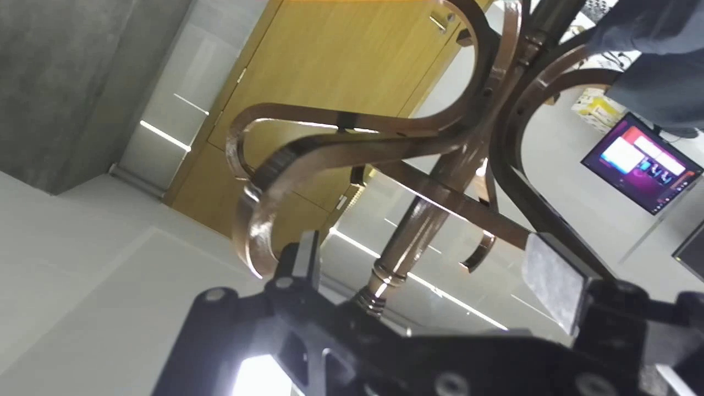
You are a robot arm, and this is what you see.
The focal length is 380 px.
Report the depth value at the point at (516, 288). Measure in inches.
It's about 114.7 in away.
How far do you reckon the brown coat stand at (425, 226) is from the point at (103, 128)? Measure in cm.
About 218.5 cm, straight-line.
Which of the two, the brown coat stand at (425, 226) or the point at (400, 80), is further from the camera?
I'd go with the point at (400, 80).
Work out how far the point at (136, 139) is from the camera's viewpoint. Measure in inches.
About 94.3 in.
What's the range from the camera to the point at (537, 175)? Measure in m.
It's about 2.615 m away.
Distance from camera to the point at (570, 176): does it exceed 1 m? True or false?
True
